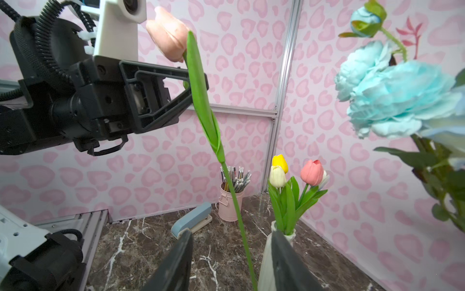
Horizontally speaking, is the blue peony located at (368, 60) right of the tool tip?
Yes.

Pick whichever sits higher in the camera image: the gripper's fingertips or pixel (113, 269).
The gripper's fingertips.

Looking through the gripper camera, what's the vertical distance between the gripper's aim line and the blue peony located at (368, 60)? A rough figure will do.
9 centimetres up.

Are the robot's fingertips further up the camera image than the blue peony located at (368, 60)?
No.

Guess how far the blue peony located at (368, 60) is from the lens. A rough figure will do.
~19 centimetres.

